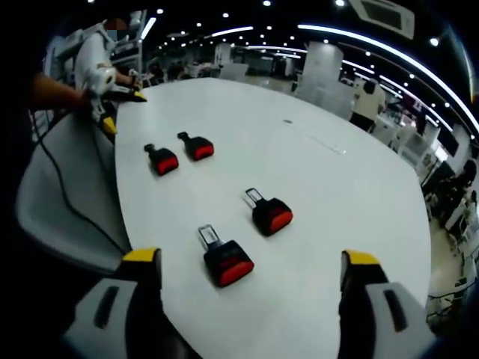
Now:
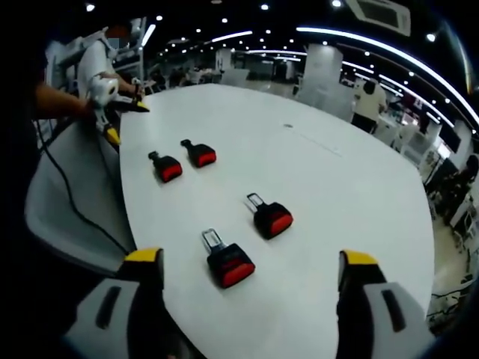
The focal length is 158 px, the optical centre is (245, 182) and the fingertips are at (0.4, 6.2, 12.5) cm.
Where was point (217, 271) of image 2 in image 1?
[214, 270]
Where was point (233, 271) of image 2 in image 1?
[231, 270]
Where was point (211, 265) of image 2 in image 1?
[208, 262]
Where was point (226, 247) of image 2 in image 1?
[224, 244]
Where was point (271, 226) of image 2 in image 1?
[270, 223]
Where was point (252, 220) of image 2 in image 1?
[251, 216]
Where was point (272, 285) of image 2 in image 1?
[270, 283]
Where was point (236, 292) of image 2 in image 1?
[234, 291]
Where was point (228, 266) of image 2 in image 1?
[225, 264]
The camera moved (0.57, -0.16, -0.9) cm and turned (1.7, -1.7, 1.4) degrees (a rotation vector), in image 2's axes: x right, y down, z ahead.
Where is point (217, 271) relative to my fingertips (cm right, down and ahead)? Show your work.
In image 1: (214, 270)
Lens distortion: too large to triangulate
Depth ≈ 16.6 cm
Right of the camera ≈ -3.3 cm
Down from the camera ≈ 10.7 cm
Offset = (right, down, depth) − fingertips = (-3.3, 10.7, 16.6) − (0.4, 6.2, 12.5) = (-3.7, 4.5, 4.1) cm
Would the fingertips close on that exact spot? no
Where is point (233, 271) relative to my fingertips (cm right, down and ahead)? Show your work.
In image 1: (231, 270)
Lens distortion: too large to triangulate
Depth ≈ 16.5 cm
Right of the camera ≈ -1.3 cm
Down from the camera ≈ 10.5 cm
Offset = (right, down, depth) − fingertips = (-1.3, 10.5, 16.5) − (0.4, 6.2, 12.5) = (-1.7, 4.3, 4.0) cm
Would the fingertips close on that exact spot? no
